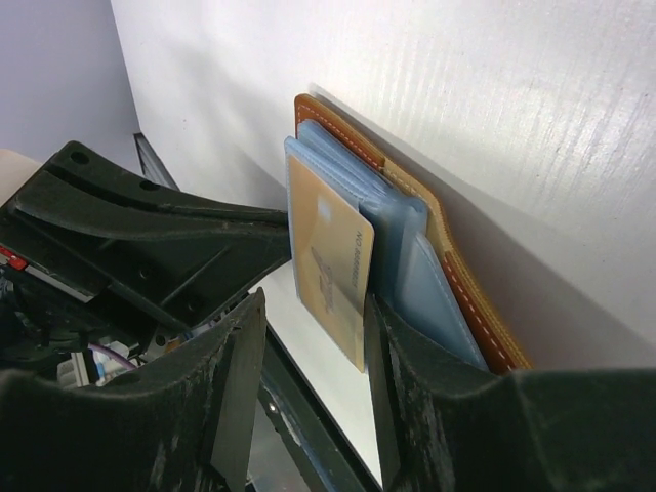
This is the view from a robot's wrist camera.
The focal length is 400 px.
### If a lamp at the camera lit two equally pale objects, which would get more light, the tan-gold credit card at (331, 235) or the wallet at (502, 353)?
the wallet

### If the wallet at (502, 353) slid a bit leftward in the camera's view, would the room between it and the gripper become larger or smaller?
smaller

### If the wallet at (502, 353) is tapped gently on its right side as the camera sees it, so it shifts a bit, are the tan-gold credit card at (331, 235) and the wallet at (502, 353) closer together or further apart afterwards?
closer together

